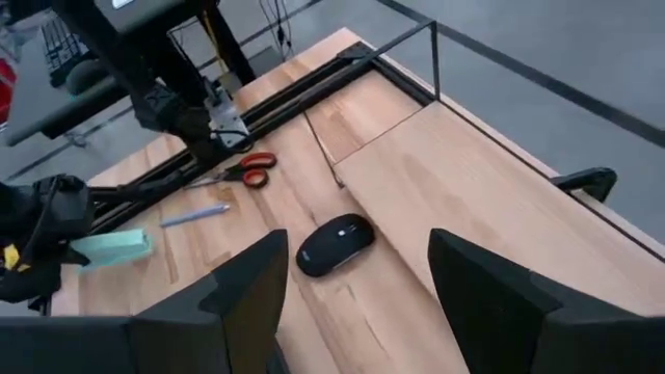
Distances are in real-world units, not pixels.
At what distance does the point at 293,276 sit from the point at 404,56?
6.270 feet

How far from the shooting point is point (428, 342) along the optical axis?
0.379m

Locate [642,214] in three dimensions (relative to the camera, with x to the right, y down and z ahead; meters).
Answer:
(1.098, 0.094, 1.172)

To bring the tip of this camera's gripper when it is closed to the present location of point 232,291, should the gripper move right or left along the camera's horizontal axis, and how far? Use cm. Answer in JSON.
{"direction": "left", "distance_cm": 2.9}

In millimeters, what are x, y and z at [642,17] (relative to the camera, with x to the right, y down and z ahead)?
(1593, -868, 1707)

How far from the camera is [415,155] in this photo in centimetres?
48.4

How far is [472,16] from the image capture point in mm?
2121

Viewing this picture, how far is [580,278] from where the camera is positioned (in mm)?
334

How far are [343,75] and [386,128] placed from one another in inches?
6.81

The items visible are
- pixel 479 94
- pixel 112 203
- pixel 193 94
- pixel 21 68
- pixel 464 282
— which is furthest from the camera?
pixel 479 94

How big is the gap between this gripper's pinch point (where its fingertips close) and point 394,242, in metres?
0.317

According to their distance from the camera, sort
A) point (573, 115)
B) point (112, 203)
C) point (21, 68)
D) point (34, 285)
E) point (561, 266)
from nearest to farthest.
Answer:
point (561, 266) → point (34, 285) → point (112, 203) → point (21, 68) → point (573, 115)

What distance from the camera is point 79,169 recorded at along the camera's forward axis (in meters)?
2.316

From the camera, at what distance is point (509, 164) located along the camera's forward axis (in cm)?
43.3

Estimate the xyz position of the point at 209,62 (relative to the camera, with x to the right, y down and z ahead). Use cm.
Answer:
(-87.9, -91.4, 246.0)

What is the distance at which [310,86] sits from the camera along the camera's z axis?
2.343ft

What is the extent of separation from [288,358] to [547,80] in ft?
5.988

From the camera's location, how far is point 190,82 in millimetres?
769

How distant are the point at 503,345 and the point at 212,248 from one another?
529mm

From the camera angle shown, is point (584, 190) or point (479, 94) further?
point (479, 94)

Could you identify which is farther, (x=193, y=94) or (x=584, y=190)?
(x=193, y=94)

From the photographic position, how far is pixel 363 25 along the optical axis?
2399 mm

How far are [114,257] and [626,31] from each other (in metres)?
2.349

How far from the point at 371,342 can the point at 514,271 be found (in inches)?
14.28

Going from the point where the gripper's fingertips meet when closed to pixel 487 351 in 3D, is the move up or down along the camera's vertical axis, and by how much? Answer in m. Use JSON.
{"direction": "down", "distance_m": 0.018}

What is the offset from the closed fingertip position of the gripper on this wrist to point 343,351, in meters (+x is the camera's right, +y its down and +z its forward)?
(0.006, 0.176, 0.291)

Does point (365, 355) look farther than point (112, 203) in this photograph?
No
